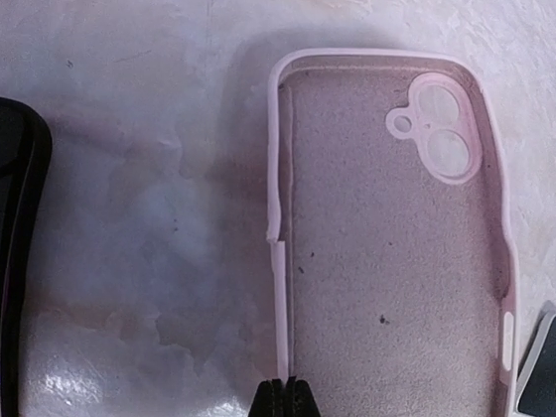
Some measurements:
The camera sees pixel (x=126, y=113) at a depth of 106 mm.
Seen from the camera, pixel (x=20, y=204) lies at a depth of 84 mm.
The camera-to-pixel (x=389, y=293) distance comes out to 105 mm.
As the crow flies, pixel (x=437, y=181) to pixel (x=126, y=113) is 106 mm.
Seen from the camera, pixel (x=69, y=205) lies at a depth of 99 mm.
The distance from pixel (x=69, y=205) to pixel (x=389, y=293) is 106 mm.
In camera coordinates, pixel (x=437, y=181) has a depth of 110 mm.
